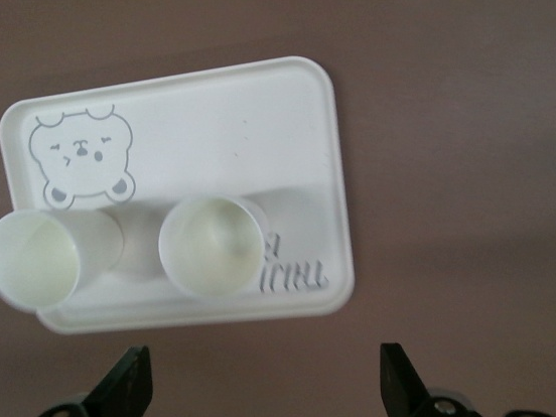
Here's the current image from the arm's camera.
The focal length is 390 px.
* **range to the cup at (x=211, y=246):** 359 millimetres.
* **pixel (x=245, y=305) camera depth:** 360 millimetres.
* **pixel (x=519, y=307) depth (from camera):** 327 millimetres.
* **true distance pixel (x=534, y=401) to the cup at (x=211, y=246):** 320 millimetres.
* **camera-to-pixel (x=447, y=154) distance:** 322 millimetres.
